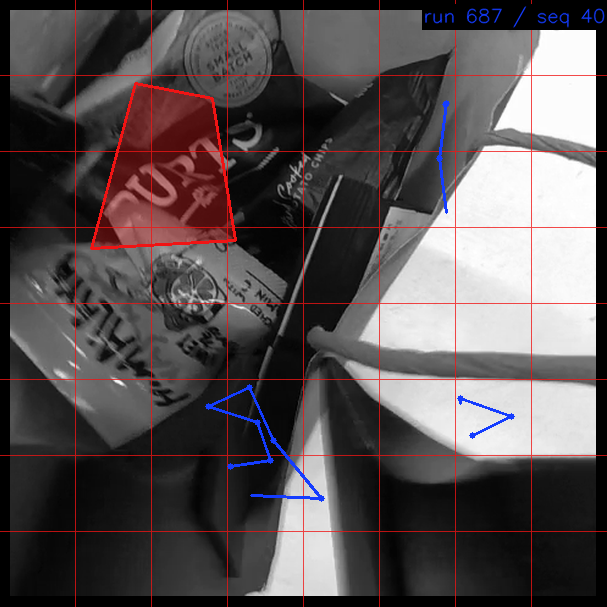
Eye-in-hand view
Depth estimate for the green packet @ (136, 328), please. I'd say 0.161 meters.
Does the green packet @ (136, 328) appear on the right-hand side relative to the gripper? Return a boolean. false
